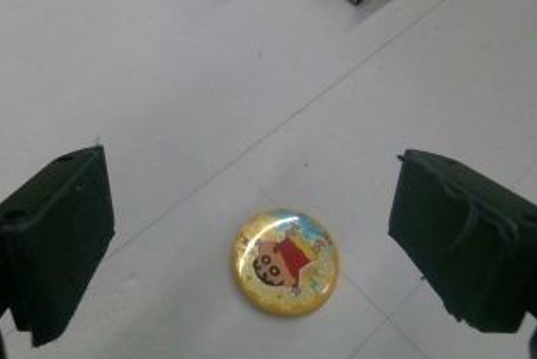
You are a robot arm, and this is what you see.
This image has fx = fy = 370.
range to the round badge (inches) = 6
